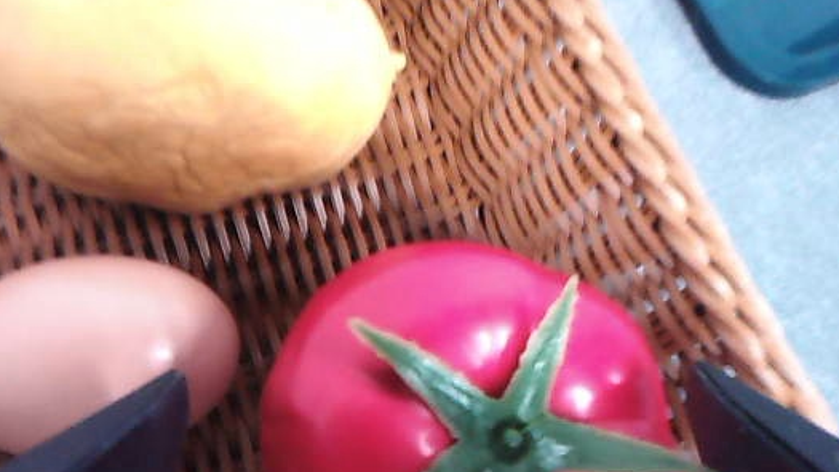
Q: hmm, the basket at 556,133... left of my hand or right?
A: Right
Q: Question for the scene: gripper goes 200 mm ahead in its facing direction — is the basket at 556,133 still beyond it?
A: No
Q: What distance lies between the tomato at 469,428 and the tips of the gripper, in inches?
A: 0.3 in
